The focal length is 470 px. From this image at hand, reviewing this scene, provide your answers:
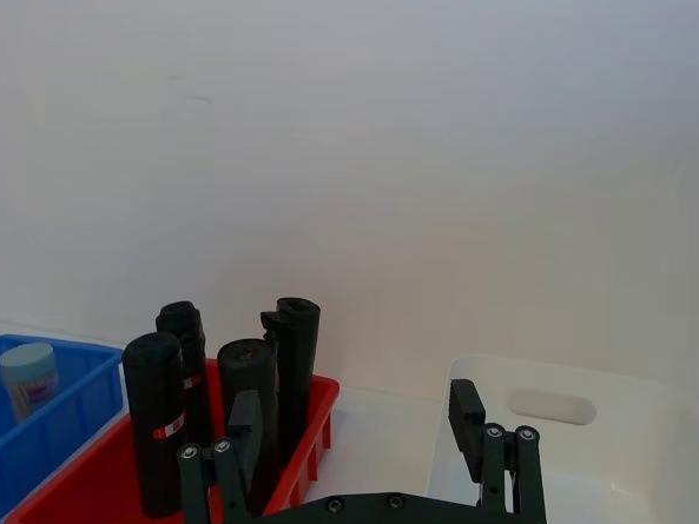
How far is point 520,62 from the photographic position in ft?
1.398

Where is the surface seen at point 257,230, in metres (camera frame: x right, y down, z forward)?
(-0.113, -0.039, 0.569)

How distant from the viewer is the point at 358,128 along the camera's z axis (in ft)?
1.612

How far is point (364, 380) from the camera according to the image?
0.604 m

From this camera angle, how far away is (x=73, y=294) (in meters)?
0.692

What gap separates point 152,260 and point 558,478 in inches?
21.48

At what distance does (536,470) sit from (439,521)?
4.4 cm

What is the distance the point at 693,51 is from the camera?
386mm

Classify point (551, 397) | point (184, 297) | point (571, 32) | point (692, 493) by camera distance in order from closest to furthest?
1. point (692, 493)
2. point (571, 32)
3. point (551, 397)
4. point (184, 297)

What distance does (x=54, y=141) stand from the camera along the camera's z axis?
604 mm

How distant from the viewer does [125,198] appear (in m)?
0.605

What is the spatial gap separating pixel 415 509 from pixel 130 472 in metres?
0.410

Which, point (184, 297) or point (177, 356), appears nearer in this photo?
point (177, 356)

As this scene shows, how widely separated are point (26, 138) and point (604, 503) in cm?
78.9

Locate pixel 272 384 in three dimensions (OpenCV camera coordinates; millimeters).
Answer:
(-60, 95, 361)

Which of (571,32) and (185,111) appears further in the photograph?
(185,111)

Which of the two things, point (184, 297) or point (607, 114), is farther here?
point (184, 297)

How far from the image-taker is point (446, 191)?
488mm

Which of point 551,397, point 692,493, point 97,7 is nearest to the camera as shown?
point 692,493

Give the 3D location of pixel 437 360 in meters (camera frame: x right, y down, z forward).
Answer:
(0.107, 0.120, 0.564)

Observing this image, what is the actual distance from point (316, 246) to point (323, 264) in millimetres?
23

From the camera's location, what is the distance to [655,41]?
391mm

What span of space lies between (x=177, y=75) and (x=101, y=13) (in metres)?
0.115
